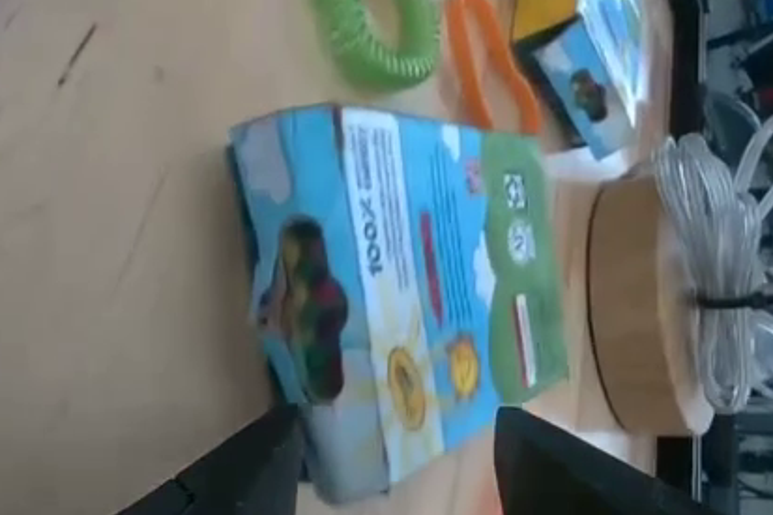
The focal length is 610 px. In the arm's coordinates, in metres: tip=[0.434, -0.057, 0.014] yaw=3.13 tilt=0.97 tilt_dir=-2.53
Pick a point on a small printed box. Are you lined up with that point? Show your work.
Small printed box: at (405, 304)
Going straight down, the gripper lands at: (389, 425)
Offset right in the picture ≈ 0.005 m
Offset up in the picture ≈ 0.023 m
Picture right, in the arm's axes = (cos(yaw), sin(yaw)) = (cos(3.13), sin(3.13)) = (-1.000, 0.012)
Picture up, in the arm's axes = (-sin(yaw), cos(yaw)) = (-0.012, -1.000)
Move = offset right * picture right + offset up * picture up = 0.005 * (-1.000, 0.012) + 0.023 * (-0.012, -1.000) = (-0.005, -0.023) m
Goal = tip + move = (0.434, -0.057) + (-0.005, -0.023) = (0.429, -0.080) m
Length of the move = sqrt((-0.005)^2 + (-0.023)^2) = 0.024 m
Lined up (within 0.02 m)? 0.024 >= 0.02, so no
